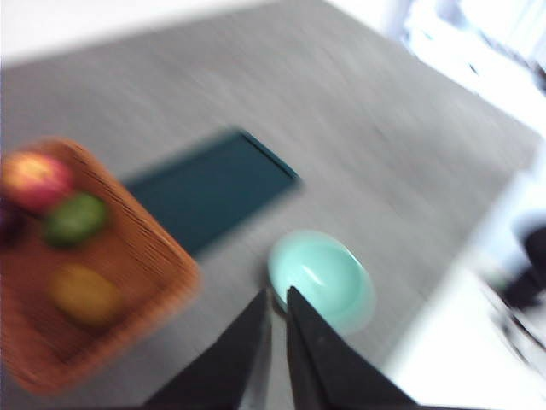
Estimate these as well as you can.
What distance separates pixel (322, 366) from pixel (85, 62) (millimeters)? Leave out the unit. 829
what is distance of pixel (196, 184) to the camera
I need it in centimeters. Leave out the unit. 60.6
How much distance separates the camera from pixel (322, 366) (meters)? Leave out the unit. 0.077
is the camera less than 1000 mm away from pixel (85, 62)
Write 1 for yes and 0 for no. 1
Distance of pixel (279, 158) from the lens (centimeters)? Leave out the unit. 67.6
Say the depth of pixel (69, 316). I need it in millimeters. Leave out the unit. 411
